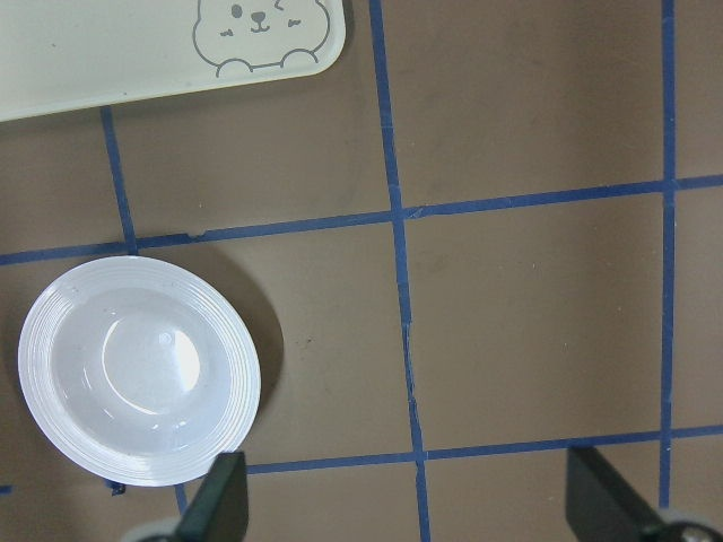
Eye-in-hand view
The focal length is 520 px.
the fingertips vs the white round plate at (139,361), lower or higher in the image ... Lower.
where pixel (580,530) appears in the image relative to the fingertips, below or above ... Below.
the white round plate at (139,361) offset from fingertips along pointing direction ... 33.7cm.
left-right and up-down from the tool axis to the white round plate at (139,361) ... 22.8cm left, then 6.0cm down.
